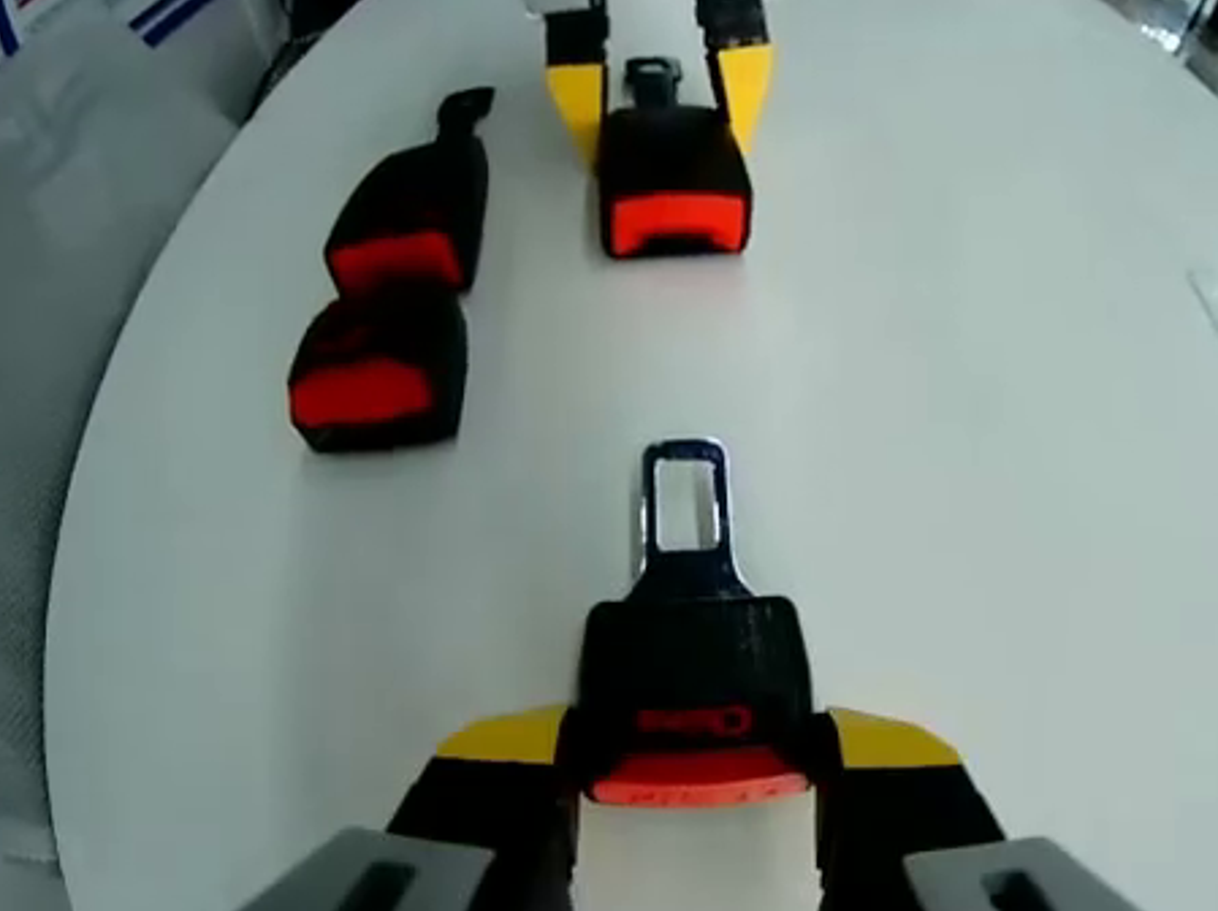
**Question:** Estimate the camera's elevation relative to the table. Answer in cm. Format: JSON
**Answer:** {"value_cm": 14.3}

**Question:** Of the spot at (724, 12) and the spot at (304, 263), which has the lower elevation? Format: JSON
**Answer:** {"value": "spot at (304, 263)"}

